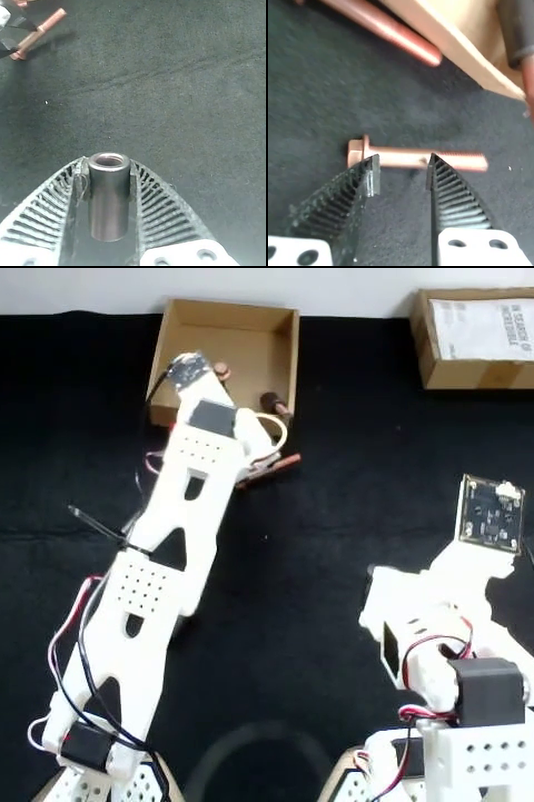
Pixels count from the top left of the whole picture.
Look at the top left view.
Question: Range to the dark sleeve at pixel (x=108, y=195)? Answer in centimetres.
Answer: 12.4 cm

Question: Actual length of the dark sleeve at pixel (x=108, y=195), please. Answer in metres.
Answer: 0.042 m

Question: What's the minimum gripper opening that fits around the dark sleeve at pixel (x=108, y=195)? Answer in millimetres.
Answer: 18 mm

